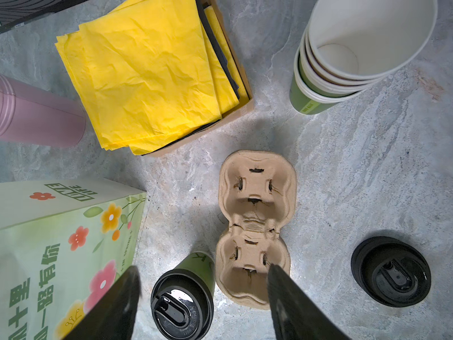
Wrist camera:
Centering the tool tip on the table cup at column 181, row 303 calls for a sideways translation of 2.5 cm left.
Distance from the claw tips to the carrier at column 252, row 229 is estimated at 20.0 cm.
The distance separating the loose black lid at column 390, row 272 from the fingertips is 32.6 cm.
The depth of the table cup at column 181, row 303 is 24.5 cm.
